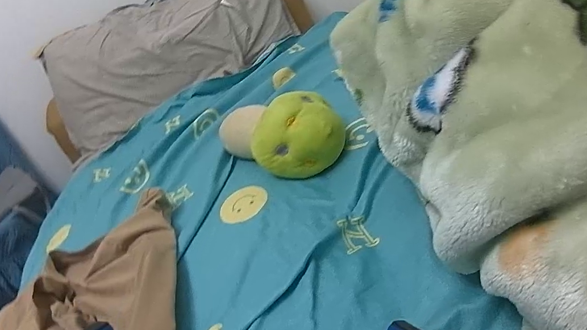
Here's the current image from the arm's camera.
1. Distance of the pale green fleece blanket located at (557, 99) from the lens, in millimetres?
172 millimetres
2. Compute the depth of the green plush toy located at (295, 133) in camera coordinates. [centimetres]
51.7 centimetres
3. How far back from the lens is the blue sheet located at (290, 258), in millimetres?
432 millimetres
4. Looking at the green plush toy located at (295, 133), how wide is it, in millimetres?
107 millimetres
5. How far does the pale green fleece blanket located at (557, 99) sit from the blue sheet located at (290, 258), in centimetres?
30.3 centimetres
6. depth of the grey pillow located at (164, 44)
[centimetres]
99.4 centimetres
